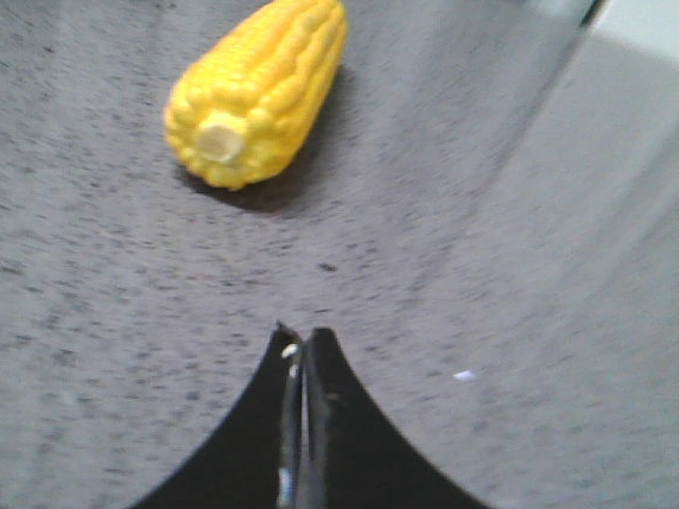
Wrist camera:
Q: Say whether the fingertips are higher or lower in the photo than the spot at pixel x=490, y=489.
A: In the photo, the fingertips appear higher than the spot at pixel x=490, y=489.
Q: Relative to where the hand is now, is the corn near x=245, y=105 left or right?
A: Pretty sure it's left.
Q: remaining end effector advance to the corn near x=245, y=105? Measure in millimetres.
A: The corn near x=245, y=105: 91 mm.
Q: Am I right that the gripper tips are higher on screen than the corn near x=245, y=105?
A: No.
